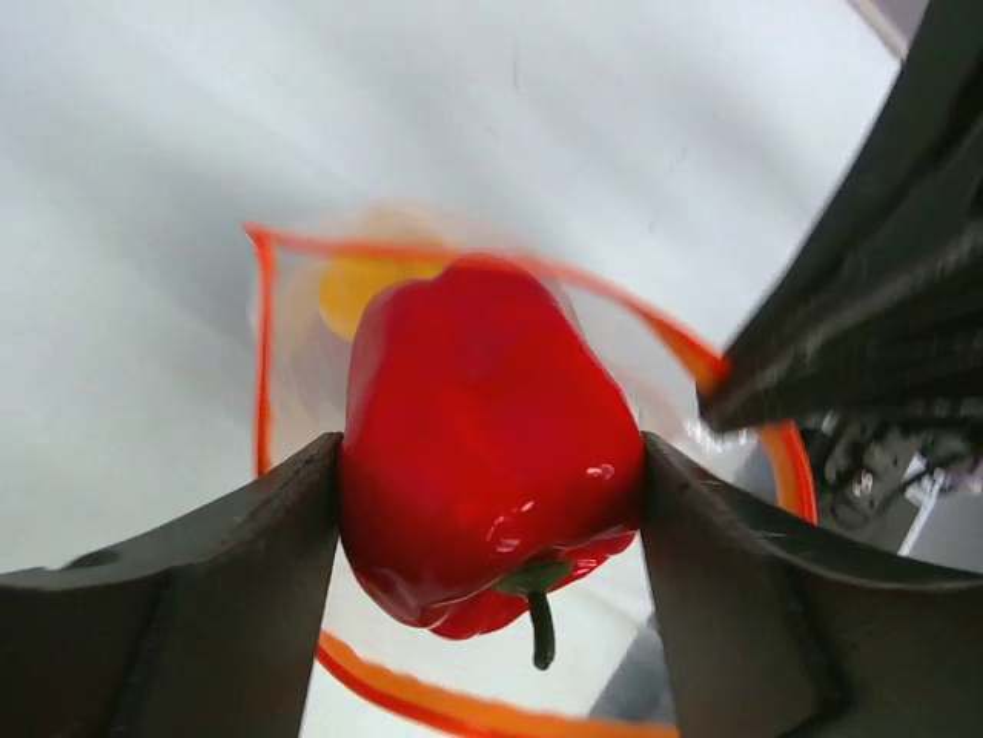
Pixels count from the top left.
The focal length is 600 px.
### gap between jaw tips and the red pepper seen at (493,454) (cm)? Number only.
2.8

